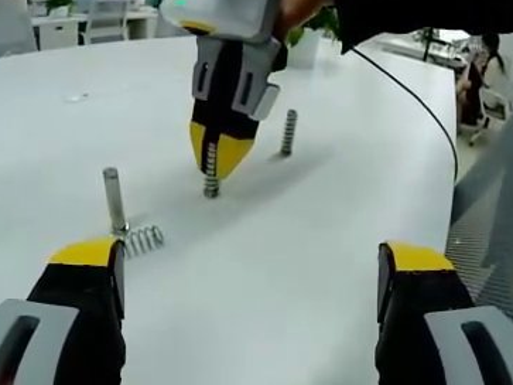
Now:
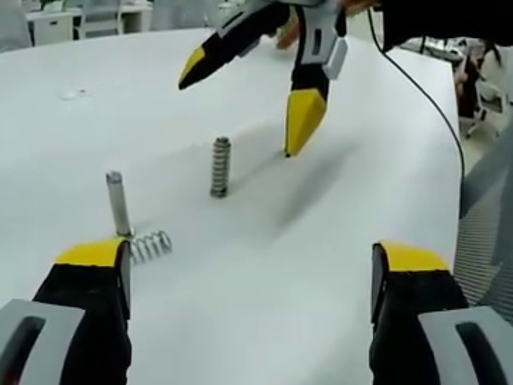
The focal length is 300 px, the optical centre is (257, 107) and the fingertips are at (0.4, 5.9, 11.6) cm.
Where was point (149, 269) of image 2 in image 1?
[142, 263]
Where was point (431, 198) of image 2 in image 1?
[425, 201]
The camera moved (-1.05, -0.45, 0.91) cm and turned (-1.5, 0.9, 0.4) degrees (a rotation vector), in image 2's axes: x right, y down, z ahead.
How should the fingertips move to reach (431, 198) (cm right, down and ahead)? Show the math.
Same point in image 1: (425, 201)
Lens distortion: too large to triangulate
Depth: about 28.7 cm
Right of the camera: about 19.7 cm
Down from the camera: about 10.3 cm
Offset = (right, down, depth) - fingertips = (19.7, 10.3, 28.7) - (0.4, 5.9, 11.6) = (19.3, 4.4, 17.1) cm
Would closing now pinch that exact spot? no
